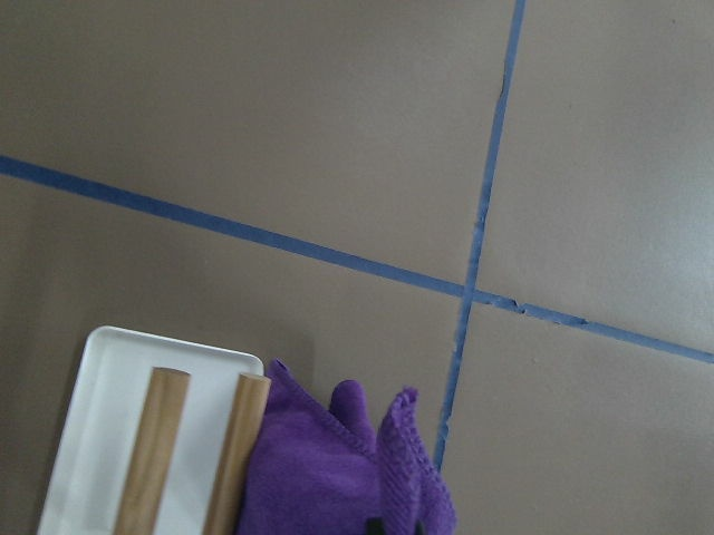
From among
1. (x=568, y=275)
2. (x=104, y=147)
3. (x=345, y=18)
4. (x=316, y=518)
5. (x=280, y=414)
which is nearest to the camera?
(x=316, y=518)

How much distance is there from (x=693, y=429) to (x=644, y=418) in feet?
0.253

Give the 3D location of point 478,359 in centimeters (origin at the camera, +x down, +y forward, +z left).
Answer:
(7.3, 42.6, -9.9)

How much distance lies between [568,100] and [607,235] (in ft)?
0.426

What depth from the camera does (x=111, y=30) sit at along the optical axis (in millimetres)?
317

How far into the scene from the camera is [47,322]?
0.304m

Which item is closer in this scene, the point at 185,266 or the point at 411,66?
the point at 185,266

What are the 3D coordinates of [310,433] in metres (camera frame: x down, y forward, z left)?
(0.084, 0.269, 0.024)

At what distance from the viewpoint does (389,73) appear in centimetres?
39.5

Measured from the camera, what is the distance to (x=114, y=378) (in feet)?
1.037

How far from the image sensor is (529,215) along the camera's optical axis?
44.9 centimetres

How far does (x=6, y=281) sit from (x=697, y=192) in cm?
61.4

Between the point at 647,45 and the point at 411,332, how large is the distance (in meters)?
0.382

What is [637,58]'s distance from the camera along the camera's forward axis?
0.504m

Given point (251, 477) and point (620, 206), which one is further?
point (620, 206)

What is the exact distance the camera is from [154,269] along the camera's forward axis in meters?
0.327

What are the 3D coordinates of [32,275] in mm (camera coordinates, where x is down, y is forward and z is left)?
(3, 301, 188)

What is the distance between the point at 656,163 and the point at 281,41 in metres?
0.386

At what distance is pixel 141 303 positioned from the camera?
1.062ft

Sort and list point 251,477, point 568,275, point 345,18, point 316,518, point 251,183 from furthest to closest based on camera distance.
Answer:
point 568,275, point 345,18, point 251,183, point 251,477, point 316,518

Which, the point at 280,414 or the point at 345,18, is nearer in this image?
the point at 280,414

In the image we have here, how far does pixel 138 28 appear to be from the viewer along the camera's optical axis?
32.3 cm

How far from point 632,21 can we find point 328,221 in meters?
0.376
